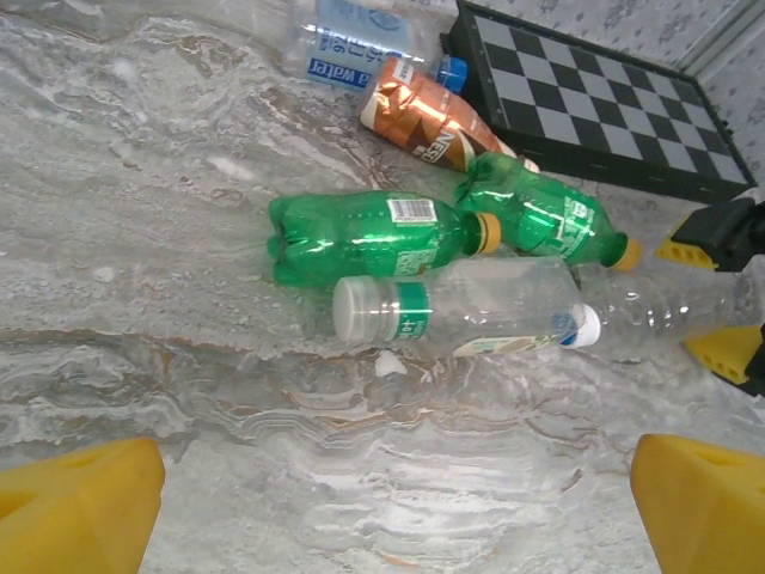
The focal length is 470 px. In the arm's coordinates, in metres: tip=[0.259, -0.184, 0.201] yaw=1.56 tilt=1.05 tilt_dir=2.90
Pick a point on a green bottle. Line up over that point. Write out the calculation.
Green bottle: at (378, 233)
Where the gripper would land: (262, 532)
Offset right in the picture ≈ 0.037 m
Offset up in the picture ≈ 0.157 m
Picture right, in the arm's axes = (cos(yaw), sin(yaw)) = (cos(1.56), sin(1.56)) = (0.011, 1.000)
Picture up, in the arm's axes = (-sin(yaw), cos(yaw)) = (-1.000, 0.011)
Move = offset right × picture right + offset up × picture up = 0.037 × (0.011, 1.000) + 0.157 × (-1.000, 0.011) = (-0.157, 0.039) m
Target = tip + move = (0.259, -0.184) + (-0.157, 0.039) = (0.102, -0.145) m
Distance to move = √((-0.157)² + 0.039²) = 0.162 m
Lined up before moving (within 0.02 m)? 0.162 ≥ 0.02, so no
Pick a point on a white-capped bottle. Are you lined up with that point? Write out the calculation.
White-capped bottle: at (514, 304)
Where the gripper would land: (262, 532)
Offset right in the picture ≈ 0.129 m
Offset up in the picture ≈ 0.127 m
Picture right, in the arm's axes = (cos(yaw), sin(yaw)) = (cos(1.56), sin(1.56)) = (0.011, 1.000)
Picture up, in the arm's axes = (-sin(yaw), cos(yaw)) = (-1.000, 0.011)
Move = offset right × picture right + offset up × picture up = 0.129 × (0.011, 1.000) + 0.127 × (-1.000, 0.011) = (-0.126, 0.130) m
Target = tip + move = (0.259, -0.184) + (-0.126, 0.130) = (0.133, -0.054) m
Distance to move = √((-0.126)² + 0.130²) = 0.181 m
Lined up (within 0.02 m)? 0.181 ≥ 0.02, so no
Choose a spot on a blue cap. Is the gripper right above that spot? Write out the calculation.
Blue cap: at (452, 68)
Where the gripper would land: (262, 532)
Offset right in the picture ≈ 0.105 m
Offset up in the picture ≈ 0.367 m
Picture right, in the arm's axes = (cos(yaw), sin(yaw)) = (cos(1.56), sin(1.56)) = (0.011, 1.000)
Picture up, in the arm's axes = (-sin(yaw), cos(yaw)) = (-1.000, 0.011)
Move = offset right × picture right + offset up × picture up = 0.105 × (0.011, 1.000) + 0.367 × (-1.000, 0.011) = (-0.366, 0.109) m
Target = tip + move = (0.259, -0.184) + (-0.366, 0.109) = (-0.107, -0.075) m
Distance to move = √((-0.366)² + 0.109²) = 0.382 m
Lined up (within 0.02 m)? 0.382 ≥ 0.02, so no
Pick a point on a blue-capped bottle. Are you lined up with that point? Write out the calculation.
Blue-capped bottle: at (338, 42)
Where the gripper would land: (262, 532)
Offset right in the picture ≈ 0.000 m
Offset up in the picture ≈ 0.340 m
Picture right, in the arm's axes = (cos(yaw), sin(yaw)) = (cos(1.56), sin(1.56)) = (0.011, 1.000)
Picture up, in the arm's axes = (-sin(yaw), cos(yaw)) = (-1.000, 0.011)
Move = offset right × picture right + offset up × picture up = 0.000 × (0.011, 1.000) + 0.340 × (-1.000, 0.011) = (-0.340, 0.004) m
Target = tip + move = (0.259, -0.184) + (-0.340, 0.004) = (-0.081, -0.180) m
Distance to move = √((-0.340)² + 0.004²) = 0.340 m
Lined up (within 0.02 m)? 0.340 ≥ 0.02, so no
